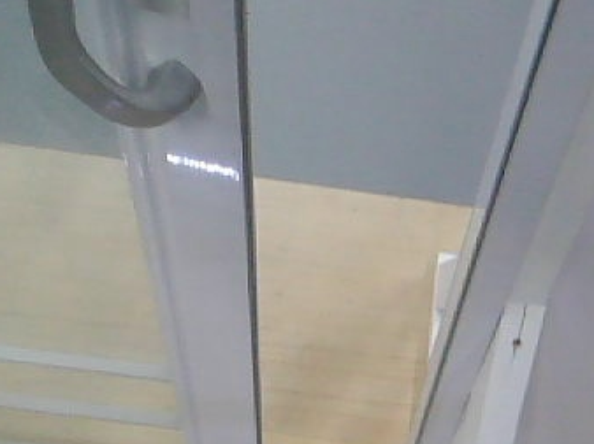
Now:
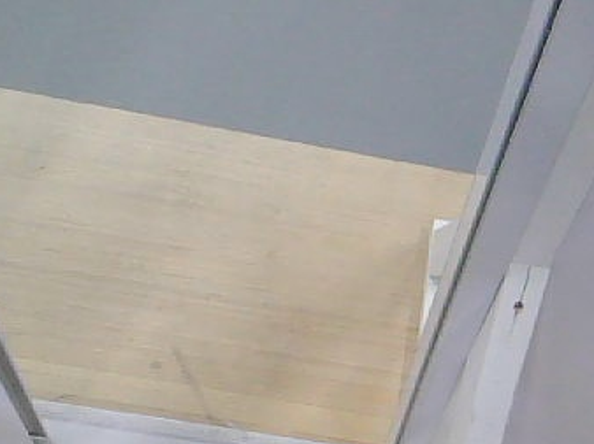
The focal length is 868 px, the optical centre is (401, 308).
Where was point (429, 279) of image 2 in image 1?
[435, 312]
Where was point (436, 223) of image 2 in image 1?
[441, 257]
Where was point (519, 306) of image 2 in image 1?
[517, 342]
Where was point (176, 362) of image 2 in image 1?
hidden
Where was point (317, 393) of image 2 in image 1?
[328, 428]
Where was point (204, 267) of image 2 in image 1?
hidden
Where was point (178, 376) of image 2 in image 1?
hidden
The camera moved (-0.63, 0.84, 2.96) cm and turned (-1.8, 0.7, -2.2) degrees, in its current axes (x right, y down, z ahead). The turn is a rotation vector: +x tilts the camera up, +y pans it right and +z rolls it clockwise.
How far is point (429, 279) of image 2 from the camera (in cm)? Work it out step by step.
Same point in image 1: (435, 312)
Lens distortion: small
Without the rotation = (435, 312) rotated by (1.8, -0.7, 2.2) degrees = (425, 286)
Shift in y = 286 − 279 = 7 px, too small to triangulate
Depth by eye ≈ 127.5 cm
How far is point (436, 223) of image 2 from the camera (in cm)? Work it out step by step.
Same point in image 1: (441, 257)
Lens distortion: small
Without the rotation = (441, 257) rotated by (1.8, -0.7, 2.2) degrees = (433, 231)
Shift in y = 231 − 223 = 8 px, too small to triangulate
Depth by eye ≈ 134.5 cm
